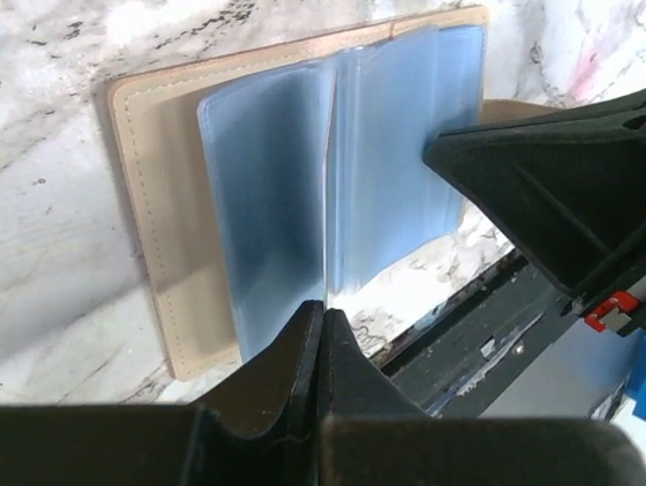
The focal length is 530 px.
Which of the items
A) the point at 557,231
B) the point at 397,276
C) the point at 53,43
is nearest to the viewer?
the point at 53,43

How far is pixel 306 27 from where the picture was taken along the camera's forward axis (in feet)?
0.538

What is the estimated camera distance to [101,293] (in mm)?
153

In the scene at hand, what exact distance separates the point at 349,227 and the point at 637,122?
10.3cm

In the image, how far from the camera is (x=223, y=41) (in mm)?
147

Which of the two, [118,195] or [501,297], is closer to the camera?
[118,195]

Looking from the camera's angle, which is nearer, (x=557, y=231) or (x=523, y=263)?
(x=557, y=231)

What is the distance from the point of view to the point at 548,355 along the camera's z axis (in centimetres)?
47.4

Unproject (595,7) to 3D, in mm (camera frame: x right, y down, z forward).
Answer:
(147, -127, 281)

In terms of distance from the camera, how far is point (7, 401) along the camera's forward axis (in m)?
0.146

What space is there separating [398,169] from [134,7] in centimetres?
11.4

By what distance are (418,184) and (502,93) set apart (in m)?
0.072

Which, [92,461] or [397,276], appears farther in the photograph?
[397,276]

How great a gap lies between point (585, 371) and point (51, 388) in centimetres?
60.6

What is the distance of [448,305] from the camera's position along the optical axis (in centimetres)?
32.8

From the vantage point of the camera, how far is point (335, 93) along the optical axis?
175 mm

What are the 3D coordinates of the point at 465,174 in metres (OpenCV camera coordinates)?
(0.057, -0.027, 0.209)

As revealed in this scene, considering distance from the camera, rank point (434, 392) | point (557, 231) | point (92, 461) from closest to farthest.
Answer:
point (92, 461), point (557, 231), point (434, 392)

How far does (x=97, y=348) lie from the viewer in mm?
159

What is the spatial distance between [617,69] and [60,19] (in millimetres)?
332

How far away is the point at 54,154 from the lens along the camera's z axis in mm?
130

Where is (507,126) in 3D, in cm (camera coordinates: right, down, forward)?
(7.0, -4.4, 19.9)

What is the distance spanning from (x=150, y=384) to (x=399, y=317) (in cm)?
13.5
